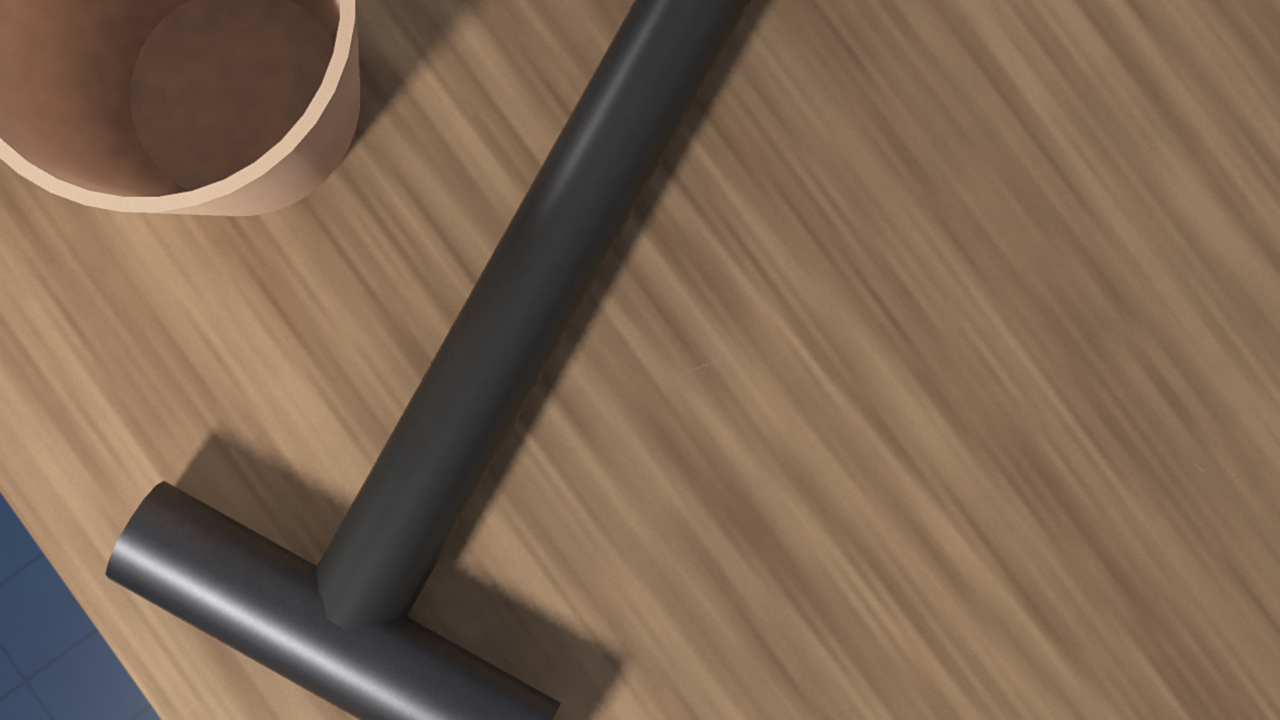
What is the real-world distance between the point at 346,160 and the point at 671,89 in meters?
0.09

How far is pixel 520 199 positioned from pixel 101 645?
0.92m

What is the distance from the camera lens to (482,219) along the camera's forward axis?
21.66 inches

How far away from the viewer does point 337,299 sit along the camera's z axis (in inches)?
21.61

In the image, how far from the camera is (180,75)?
548 millimetres

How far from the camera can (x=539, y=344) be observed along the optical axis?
1.727 ft

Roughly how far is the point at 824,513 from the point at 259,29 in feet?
0.61

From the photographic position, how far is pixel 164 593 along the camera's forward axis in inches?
20.52

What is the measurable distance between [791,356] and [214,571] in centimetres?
15.0

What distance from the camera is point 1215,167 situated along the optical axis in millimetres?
551

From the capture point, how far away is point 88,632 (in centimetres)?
138.6

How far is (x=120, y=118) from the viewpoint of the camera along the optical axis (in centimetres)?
53.8

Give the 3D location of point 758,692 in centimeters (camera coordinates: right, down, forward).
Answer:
(2.9, 8.2, 54.3)

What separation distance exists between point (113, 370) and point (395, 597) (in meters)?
0.09

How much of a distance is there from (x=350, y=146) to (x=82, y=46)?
7.1cm

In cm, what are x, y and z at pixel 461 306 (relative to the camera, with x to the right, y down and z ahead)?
(-4.4, -1.3, 54.9)

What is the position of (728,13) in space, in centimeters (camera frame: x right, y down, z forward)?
(2.1, -8.4, 53.2)

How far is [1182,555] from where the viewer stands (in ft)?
1.79
